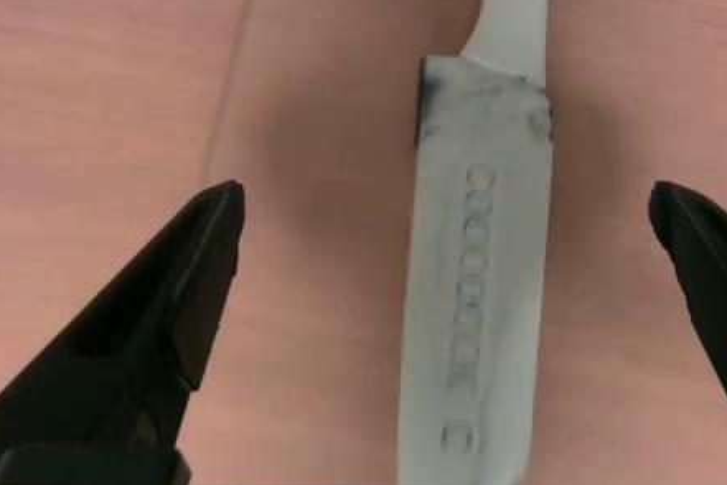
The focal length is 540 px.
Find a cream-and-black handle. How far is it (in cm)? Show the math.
Pixel: (482, 292)
Edges: (414, 199), (550, 209)
Size in pixels = sqrt((550 - 414)^2 + (209 - 199)^2) = 136 px
True size ≈ 4.5 cm
Depth = focal length * true size / size in pixels = 540 * 4.5 / 136 = 17.9 cm
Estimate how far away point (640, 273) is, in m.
0.193
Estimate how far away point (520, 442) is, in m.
0.173
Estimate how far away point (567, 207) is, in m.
0.197
